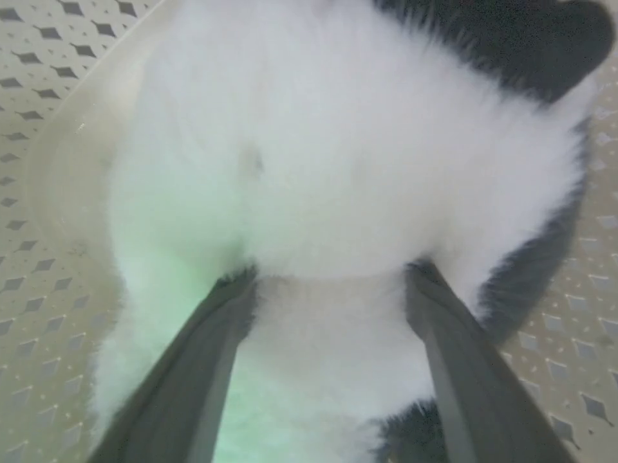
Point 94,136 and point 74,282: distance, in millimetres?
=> Around 78 millimeters, point to point.
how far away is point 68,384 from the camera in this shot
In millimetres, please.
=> Looks like 140 millimeters.
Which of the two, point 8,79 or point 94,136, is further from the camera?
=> I'd go with point 94,136.
